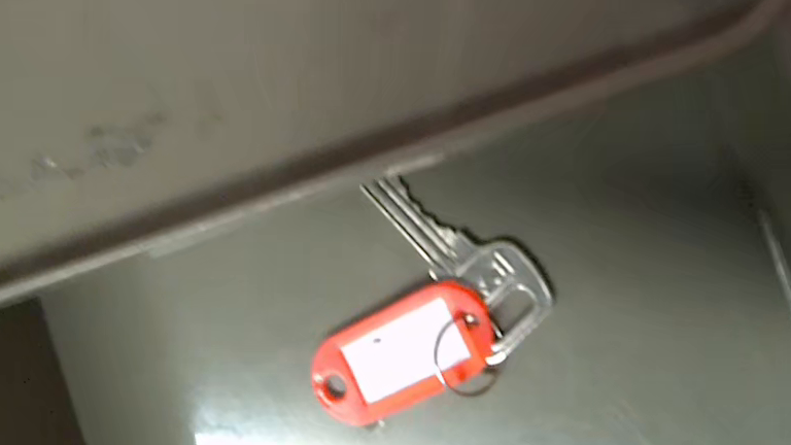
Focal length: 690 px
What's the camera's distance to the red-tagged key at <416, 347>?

Estimated at 16.6 cm.

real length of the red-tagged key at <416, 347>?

Roughly 4.9 cm.

